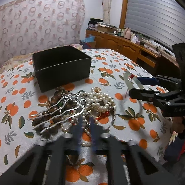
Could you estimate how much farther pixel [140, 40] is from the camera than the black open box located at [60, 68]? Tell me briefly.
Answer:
109.9 cm.
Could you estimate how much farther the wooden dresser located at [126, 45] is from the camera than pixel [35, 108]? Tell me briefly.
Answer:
109.7 cm.
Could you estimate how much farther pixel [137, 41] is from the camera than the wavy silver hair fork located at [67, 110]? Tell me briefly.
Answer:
102.9 cm.
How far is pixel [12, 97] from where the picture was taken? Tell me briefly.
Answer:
Somewhere near 14.8 cm.
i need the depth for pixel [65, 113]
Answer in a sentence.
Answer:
Pixel [65, 113] sits about 13.4 cm away.
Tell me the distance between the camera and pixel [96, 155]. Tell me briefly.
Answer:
About 10.4 cm from the camera.
